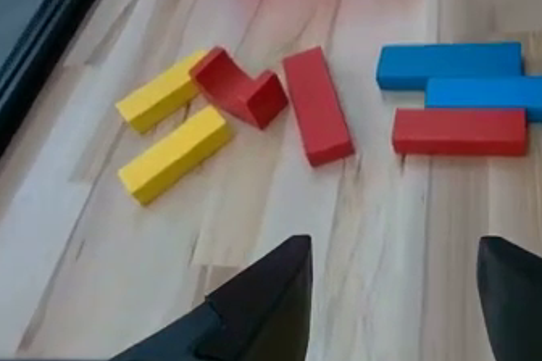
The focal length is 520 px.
<question>If a sheet slid horizontally across the camera's lens and covered the yellow block at 173,157 before the blue block at 413,63, which side did it come in from, left or right?</question>
<answer>left</answer>
<question>Would packing the yellow block at 173,157 away shrink the tally of items right of the gripper in the camera's view?</question>
<answer>no</answer>
<question>If pixels are streamed from the bottom row upward, does the blue block at 413,63 arrive after the yellow block at 173,157?</question>
<answer>yes</answer>
<question>Is a small leftward camera yaw a good way to centre the blue block at 413,63?</question>
<answer>no</answer>
